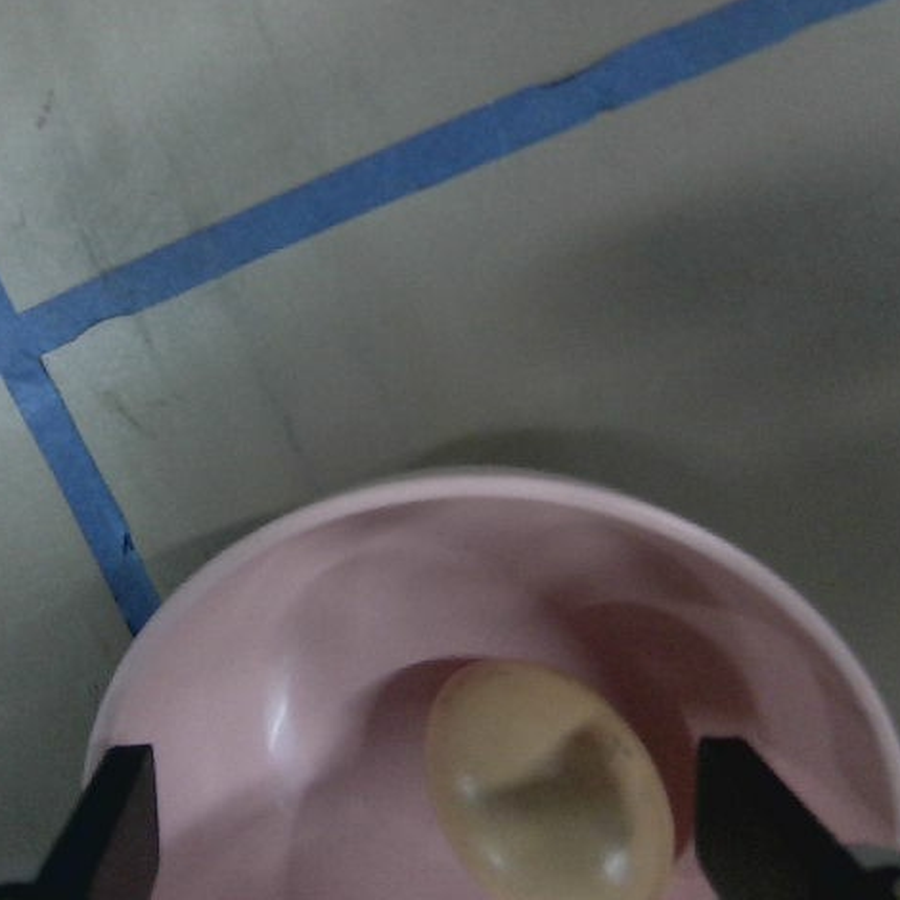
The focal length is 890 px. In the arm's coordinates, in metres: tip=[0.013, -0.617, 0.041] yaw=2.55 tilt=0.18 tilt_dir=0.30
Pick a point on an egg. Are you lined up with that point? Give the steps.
Egg: at (550, 780)
Going straight down, the gripper lands at: (424, 672)
Offset right in the image ~ 0.024 m
Offset up in the image ~ -0.008 m
Image right, in the arm's axes = (cos(yaw), sin(yaw)) = (cos(2.55), sin(2.55)) = (-0.830, 0.558)
Image up, in the arm's axes = (-sin(yaw), cos(yaw)) = (-0.558, -0.830)
Move = offset right * image right + offset up * image up = 0.024 * (-0.830, 0.558) + (-0.008) * (-0.558, -0.830) = (-0.015, 0.020) m
New position = tip + move = (0.013, -0.617) + (-0.015, 0.020) = (-0.002, -0.597) m
Distance to move = sqrt((-0.015)**2 + 0.020**2) = 0.025 m
Lined up (within 0.02 m)? 0.025 >= 0.02, so no
